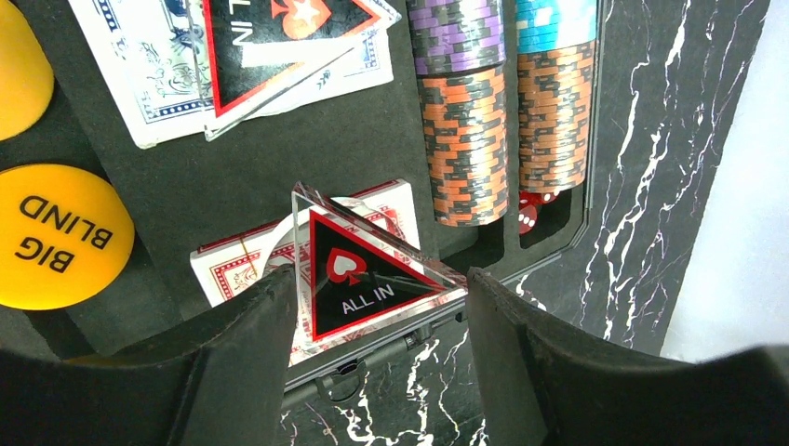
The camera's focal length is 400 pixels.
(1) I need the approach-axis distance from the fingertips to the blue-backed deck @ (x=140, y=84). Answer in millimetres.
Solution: Estimated 25 millimeters.
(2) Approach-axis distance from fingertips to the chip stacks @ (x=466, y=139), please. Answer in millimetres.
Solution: 50 millimeters ahead.
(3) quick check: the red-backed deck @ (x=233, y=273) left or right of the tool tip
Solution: Left.
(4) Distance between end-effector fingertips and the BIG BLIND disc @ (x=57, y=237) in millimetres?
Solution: 110 millimeters from the fingertips.
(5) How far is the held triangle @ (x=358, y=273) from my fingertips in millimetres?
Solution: That's about 12 millimeters.
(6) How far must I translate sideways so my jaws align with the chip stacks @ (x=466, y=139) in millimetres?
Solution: From here, 35 millimeters right.
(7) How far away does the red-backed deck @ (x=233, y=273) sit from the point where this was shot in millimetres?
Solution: It's about 149 millimeters away.
